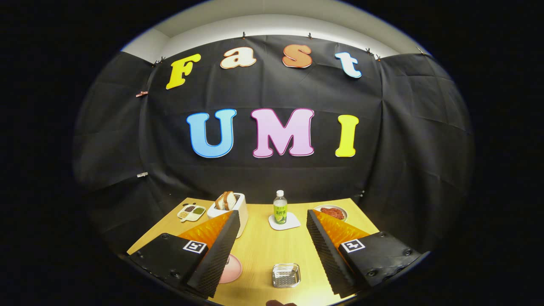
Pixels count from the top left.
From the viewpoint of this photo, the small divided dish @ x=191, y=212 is 66.9 centimetres away.
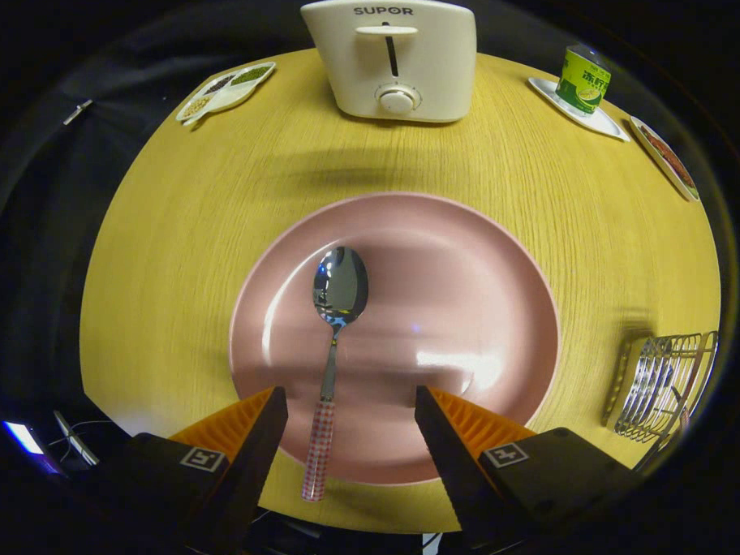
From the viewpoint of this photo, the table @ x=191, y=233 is 21.1 centimetres away.
